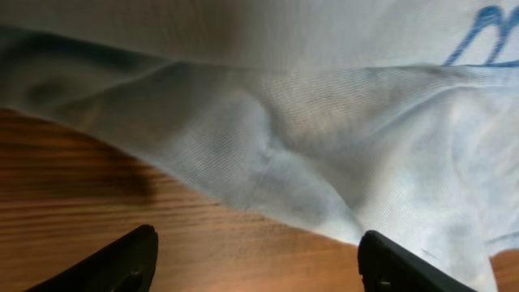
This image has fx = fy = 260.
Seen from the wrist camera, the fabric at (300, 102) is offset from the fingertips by 0.6 inches to the right.
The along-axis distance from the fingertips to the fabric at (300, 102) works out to 1.0 inches.
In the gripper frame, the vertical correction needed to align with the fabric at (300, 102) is 1.7 inches up.
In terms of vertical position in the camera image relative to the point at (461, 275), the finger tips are further up.
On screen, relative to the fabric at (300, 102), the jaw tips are lower.
